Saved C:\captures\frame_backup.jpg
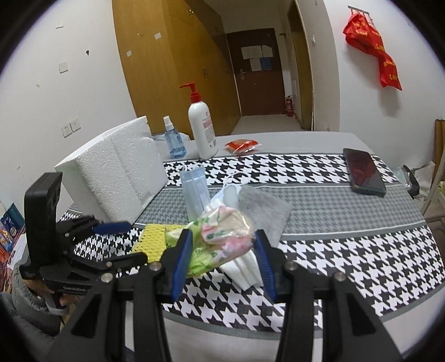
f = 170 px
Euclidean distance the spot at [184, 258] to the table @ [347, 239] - 8 in
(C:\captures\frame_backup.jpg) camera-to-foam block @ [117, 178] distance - 10 in
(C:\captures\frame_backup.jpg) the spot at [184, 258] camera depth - 4 in
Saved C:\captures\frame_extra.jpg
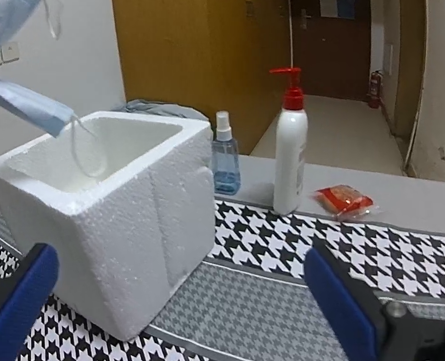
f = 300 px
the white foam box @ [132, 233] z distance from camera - 8 in
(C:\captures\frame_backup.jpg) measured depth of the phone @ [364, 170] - 10 in
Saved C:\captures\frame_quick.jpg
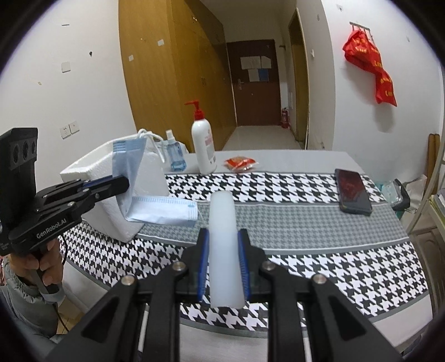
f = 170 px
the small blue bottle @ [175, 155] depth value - 19 in
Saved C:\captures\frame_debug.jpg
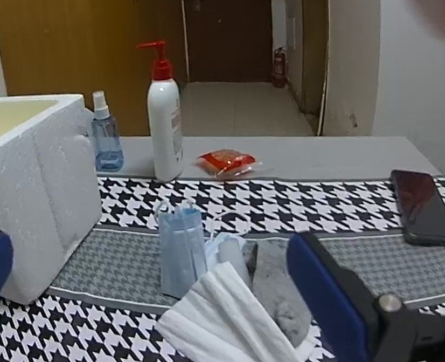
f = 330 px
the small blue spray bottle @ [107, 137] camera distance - 20 in
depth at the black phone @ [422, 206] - 16 in
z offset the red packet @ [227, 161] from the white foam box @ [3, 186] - 11 in
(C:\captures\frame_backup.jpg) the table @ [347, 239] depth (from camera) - 7 in
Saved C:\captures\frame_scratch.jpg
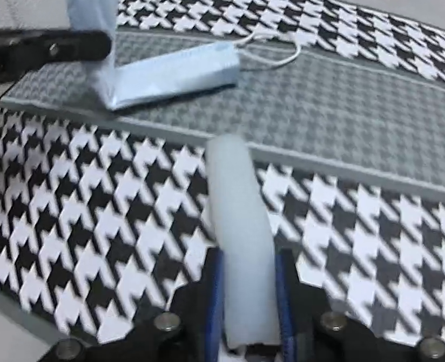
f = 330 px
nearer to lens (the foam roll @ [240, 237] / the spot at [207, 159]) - the foam roll @ [240, 237]
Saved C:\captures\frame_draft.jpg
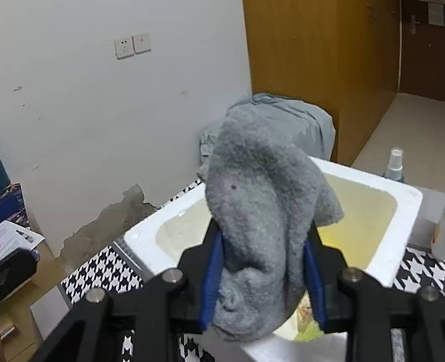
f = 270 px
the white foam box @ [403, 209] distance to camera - 6 in
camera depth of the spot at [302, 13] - 44 in
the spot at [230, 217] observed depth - 4 in
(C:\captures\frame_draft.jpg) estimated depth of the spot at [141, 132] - 46 in
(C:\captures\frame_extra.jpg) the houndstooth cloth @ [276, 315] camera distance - 11 in
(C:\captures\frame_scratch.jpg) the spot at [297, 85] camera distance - 8 in
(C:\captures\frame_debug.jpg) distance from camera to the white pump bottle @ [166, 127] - 17 in
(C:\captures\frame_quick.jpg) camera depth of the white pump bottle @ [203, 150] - 17 in
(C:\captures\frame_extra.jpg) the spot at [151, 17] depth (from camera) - 54 in
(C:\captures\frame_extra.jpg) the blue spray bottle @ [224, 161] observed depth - 18 in
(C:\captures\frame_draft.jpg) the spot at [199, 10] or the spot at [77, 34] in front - the spot at [77, 34]
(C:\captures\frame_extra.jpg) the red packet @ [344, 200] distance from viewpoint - 16 in
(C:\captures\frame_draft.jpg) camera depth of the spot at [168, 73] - 46 in
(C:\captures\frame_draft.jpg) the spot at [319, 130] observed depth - 50 in
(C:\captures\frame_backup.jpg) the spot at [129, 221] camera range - 11 in
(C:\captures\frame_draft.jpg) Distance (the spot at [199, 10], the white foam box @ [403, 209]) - 53 in
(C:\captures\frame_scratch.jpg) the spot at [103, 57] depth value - 7 in
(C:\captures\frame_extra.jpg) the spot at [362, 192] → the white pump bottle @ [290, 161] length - 7 in
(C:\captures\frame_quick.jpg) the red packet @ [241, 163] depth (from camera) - 17 in
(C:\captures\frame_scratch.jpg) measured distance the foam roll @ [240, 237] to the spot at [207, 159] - 2 in
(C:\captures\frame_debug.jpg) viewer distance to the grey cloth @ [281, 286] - 11 in
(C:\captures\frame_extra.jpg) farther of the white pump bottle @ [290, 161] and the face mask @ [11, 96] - the white pump bottle
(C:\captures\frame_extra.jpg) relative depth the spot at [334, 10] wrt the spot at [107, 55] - 62 in
